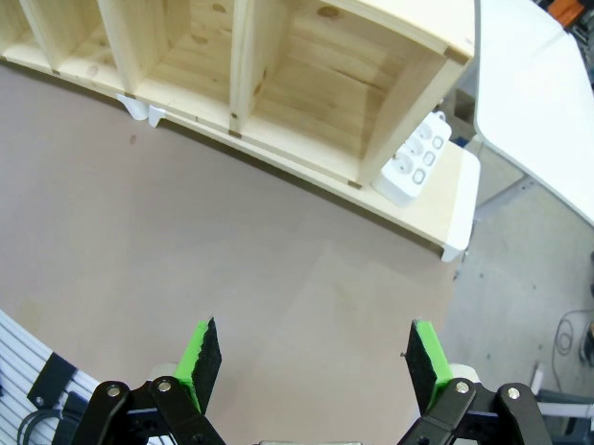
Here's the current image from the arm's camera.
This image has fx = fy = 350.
1. Depth reading at the power strip located at [414, 160] (inches)? Number only.
19.8
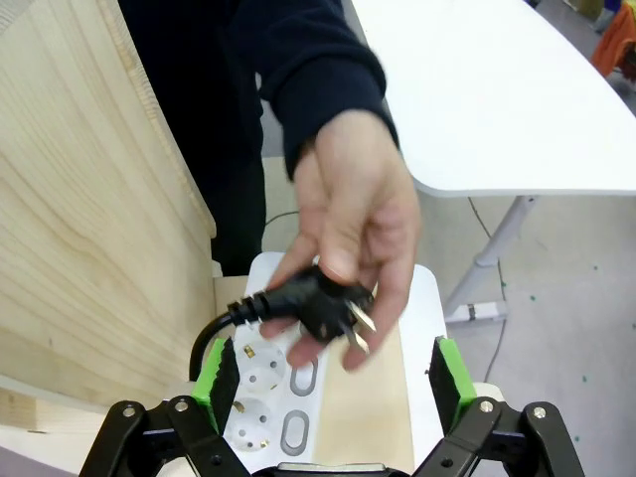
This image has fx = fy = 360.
2. Depth reading at the spot at pixel [590, 292] (inches)? Number only.
49.5
